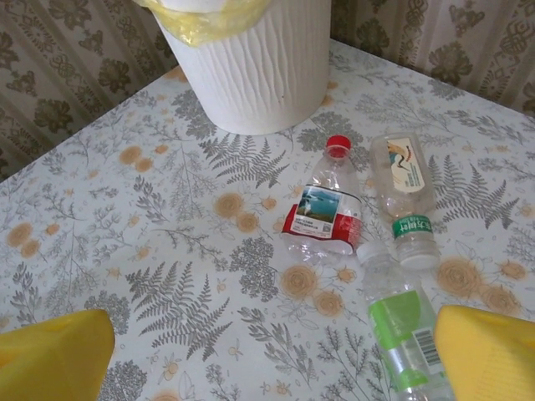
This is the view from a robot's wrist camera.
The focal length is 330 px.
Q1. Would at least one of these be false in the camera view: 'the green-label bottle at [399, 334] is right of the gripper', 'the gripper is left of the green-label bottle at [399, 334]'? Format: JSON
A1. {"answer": "no"}

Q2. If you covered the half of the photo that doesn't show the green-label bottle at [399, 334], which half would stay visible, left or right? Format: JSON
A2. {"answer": "right"}

